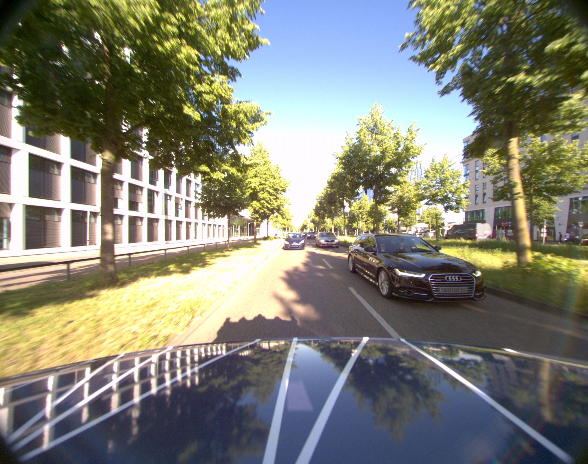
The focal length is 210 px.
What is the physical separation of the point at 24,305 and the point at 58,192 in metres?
16.3

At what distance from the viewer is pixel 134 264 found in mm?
11639

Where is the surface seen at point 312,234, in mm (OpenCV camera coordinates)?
(3761, 461, 41909)

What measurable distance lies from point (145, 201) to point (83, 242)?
789 centimetres

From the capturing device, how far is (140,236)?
76.6 feet

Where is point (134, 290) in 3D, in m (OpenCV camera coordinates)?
(-4.48, 1.64, 5.86)

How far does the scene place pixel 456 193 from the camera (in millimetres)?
23093

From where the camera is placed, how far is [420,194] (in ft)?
88.3

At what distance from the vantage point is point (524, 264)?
5.25 meters

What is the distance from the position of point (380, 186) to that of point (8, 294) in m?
18.2

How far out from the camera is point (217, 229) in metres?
45.2

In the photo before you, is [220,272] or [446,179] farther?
[446,179]

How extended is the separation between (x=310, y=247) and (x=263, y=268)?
11.0 m

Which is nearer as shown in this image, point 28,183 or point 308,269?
point 308,269

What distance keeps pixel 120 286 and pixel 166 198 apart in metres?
26.4

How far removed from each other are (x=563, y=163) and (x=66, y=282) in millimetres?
28068

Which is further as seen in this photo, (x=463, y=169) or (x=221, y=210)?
(x=463, y=169)

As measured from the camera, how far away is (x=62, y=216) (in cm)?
1570

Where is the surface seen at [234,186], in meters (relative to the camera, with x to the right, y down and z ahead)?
(-4.24, -3.26, 14.95)

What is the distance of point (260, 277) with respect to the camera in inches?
298

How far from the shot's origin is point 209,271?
8.46m

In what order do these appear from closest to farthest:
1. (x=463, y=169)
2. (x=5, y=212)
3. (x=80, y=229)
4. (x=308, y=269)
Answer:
(x=308, y=269)
(x=5, y=212)
(x=80, y=229)
(x=463, y=169)

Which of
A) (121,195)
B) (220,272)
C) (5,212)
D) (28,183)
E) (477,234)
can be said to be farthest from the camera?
(477,234)
